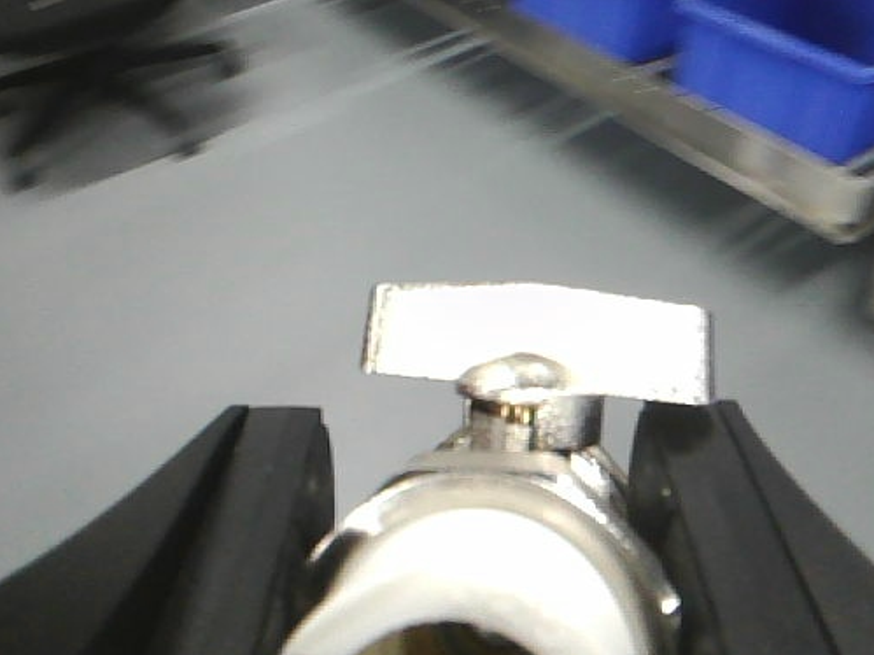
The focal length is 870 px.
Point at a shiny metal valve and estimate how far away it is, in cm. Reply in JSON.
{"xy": [496, 529], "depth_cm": 9.3}
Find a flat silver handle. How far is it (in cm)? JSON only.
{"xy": [531, 338], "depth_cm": 11.4}
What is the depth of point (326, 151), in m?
2.01
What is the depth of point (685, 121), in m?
1.50
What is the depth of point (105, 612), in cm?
7.5
